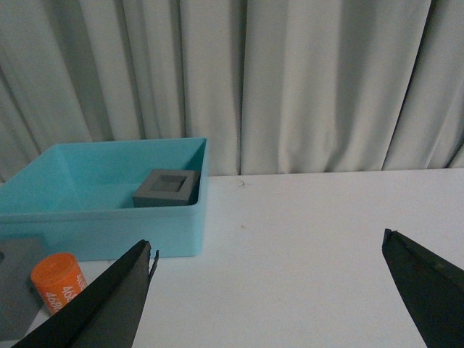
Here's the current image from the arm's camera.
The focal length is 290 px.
Prompt: Which is closest to the pincers, the round-recess cube or the orange cylinder?
A. the round-recess cube B. the orange cylinder
Response: B.

